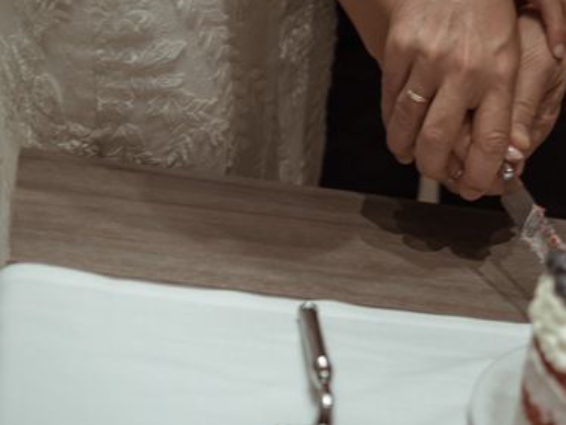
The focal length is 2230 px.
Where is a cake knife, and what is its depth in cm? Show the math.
Location: (530, 218)
Edge pixels: (501, 170), (550, 251)
Apparent size = sqrt((550 - 501)^2 + (251 - 170)^2) = 95 px
True size: about 7.6 cm
Depth = focal length * true size / apparent size = 2230 * 7.6 / 95 = 178.4 cm
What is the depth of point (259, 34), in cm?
193.8
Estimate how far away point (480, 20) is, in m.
1.770
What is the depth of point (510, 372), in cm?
154.0
